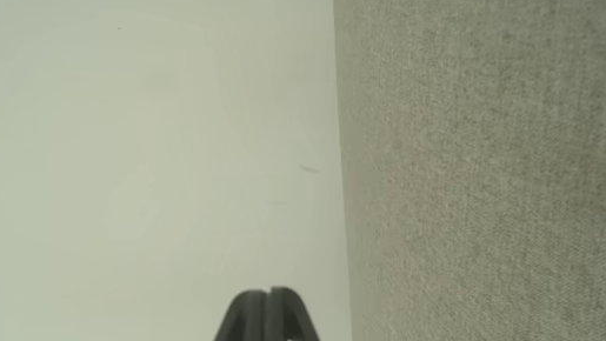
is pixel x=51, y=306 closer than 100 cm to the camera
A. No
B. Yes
B.
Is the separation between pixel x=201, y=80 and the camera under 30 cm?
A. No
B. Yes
A.
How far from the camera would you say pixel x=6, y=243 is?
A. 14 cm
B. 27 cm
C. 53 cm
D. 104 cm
C.
